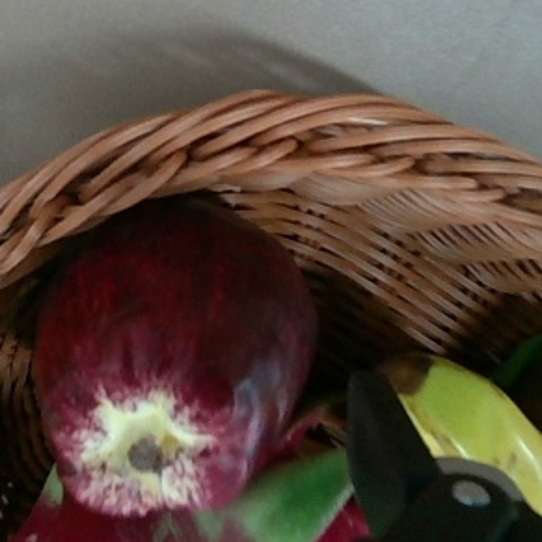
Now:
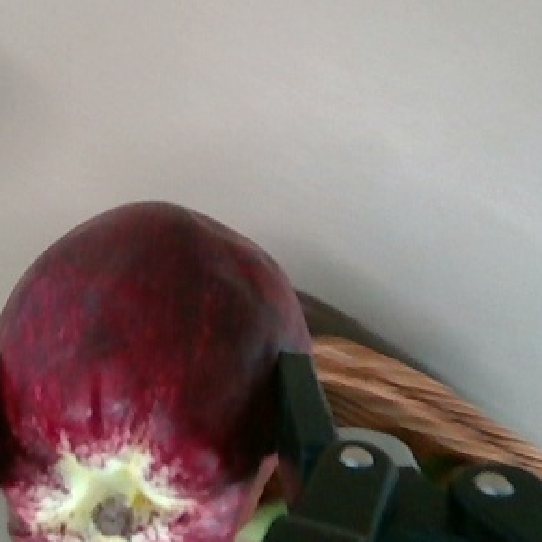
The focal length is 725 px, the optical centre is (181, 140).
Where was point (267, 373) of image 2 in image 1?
on the gripper
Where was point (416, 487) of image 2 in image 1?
on the gripper
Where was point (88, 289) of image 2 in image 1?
moved
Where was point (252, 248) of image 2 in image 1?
moved
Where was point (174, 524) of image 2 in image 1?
moved
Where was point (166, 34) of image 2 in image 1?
out of view
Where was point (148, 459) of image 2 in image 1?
moved
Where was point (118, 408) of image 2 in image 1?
moved
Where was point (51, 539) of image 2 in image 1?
moved
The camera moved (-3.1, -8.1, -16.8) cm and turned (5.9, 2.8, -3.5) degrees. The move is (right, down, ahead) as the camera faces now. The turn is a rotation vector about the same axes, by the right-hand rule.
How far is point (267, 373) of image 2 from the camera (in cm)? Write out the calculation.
Same point in image 1: it moves with the camera, so can't triangulate
Depth ~ 14.4 cm
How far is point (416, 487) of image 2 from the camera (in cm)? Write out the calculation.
Same point in image 1: it moves with the camera, so can't triangulate
Depth ~ 11.4 cm
